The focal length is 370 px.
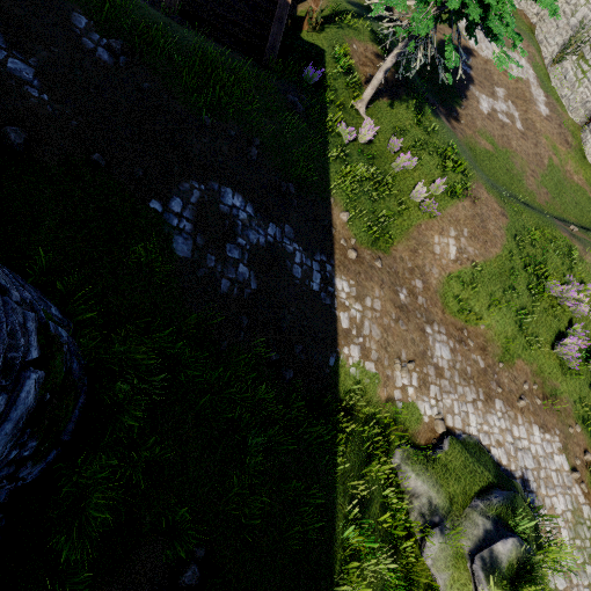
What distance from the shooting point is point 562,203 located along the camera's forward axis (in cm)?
2086

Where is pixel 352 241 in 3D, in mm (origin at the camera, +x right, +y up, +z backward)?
(1666, 1595, -10898)

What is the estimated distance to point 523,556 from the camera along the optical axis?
26.8 feet

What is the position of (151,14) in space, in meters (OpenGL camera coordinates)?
(-3.26, 6.36, -8.11)

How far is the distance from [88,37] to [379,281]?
870cm

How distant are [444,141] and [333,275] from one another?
9346mm

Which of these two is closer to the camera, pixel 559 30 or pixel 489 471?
pixel 489 471

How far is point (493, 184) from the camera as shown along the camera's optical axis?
16614mm

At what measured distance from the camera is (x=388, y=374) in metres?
9.86

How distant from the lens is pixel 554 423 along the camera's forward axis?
41.2ft

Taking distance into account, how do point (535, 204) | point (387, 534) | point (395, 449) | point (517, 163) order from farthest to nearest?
point (517, 163), point (535, 204), point (395, 449), point (387, 534)

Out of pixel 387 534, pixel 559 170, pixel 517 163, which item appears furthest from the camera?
pixel 559 170

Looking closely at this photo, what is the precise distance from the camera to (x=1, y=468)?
11.7 ft

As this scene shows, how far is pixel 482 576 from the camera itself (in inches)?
306

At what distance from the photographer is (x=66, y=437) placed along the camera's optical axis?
4699mm

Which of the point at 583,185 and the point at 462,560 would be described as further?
the point at 583,185

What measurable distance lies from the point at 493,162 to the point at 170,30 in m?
16.7

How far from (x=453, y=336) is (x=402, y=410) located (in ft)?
11.5

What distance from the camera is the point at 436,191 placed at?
13410 millimetres

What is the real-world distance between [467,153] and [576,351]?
9382mm

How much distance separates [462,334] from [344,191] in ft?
19.6

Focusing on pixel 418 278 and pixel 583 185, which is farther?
pixel 583 185

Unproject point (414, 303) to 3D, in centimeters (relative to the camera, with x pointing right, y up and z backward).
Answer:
(362, -21, -1151)
